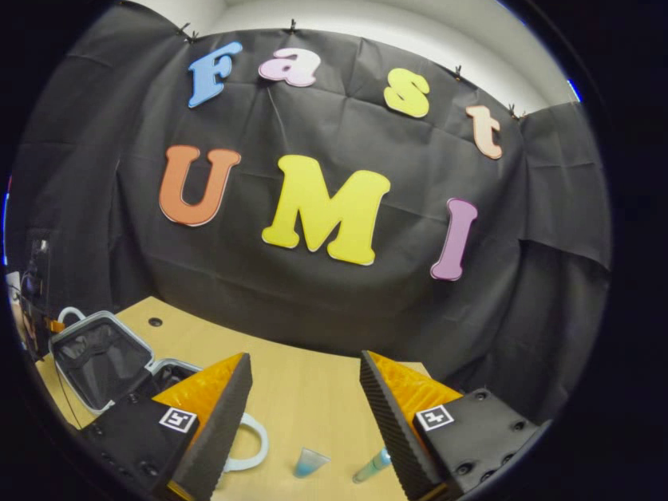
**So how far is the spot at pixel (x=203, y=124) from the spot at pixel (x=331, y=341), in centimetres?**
~107.6 centimetres

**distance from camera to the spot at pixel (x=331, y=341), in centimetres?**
~85.4 centimetres

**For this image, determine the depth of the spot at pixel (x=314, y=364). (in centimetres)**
~75.6 centimetres

